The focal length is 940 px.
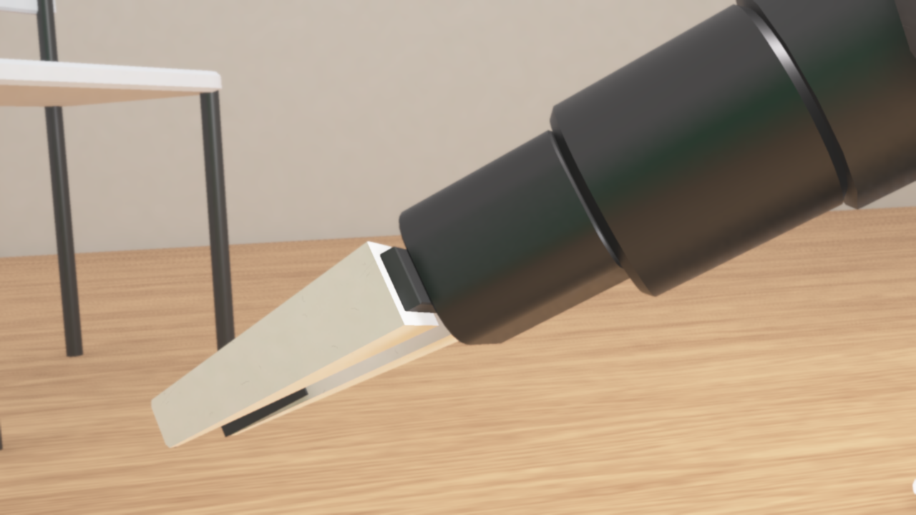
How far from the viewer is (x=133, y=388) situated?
138.8 centimetres

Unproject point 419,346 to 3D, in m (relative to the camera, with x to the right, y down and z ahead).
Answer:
(-0.014, 0.032, 0.338)

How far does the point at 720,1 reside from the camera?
3.82 meters

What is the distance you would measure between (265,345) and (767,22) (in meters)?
0.18

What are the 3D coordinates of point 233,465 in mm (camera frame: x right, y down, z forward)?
(-247, 228, 1031)

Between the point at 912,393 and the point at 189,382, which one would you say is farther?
the point at 912,393

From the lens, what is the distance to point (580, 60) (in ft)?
12.22

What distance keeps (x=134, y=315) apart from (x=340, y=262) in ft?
6.16

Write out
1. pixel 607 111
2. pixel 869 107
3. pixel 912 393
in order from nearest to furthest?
pixel 869 107
pixel 607 111
pixel 912 393

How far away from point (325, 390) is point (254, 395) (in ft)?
0.16

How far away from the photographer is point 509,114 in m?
3.69

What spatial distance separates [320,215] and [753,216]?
11.049ft

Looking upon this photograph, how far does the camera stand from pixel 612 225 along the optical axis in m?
0.27

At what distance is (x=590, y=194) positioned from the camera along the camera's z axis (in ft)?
0.89

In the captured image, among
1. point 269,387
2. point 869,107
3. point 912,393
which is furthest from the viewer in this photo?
point 912,393

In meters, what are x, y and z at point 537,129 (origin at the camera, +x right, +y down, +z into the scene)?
(0.313, -0.506, 3.720)

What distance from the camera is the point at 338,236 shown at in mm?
3602

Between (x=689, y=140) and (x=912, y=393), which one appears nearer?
(x=689, y=140)

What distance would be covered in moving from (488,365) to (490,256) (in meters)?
1.18

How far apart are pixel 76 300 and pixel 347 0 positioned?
7.116ft

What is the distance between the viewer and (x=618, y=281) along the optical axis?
0.31m

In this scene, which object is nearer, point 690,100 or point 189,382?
point 690,100

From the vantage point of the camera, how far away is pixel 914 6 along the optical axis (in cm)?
23.7
